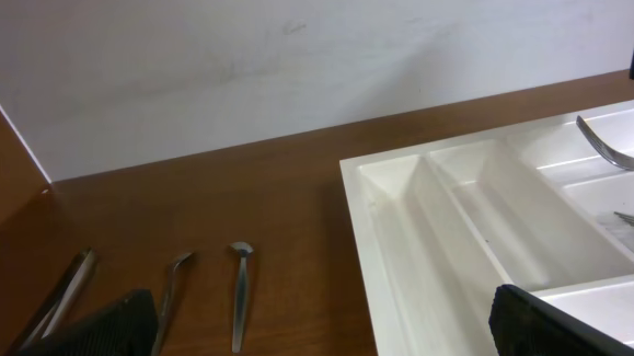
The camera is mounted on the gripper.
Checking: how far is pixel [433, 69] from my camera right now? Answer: ~57.7cm
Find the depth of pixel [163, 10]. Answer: ~53.2cm
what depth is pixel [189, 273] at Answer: ~37.7cm
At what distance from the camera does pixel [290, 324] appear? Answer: ~29.6cm
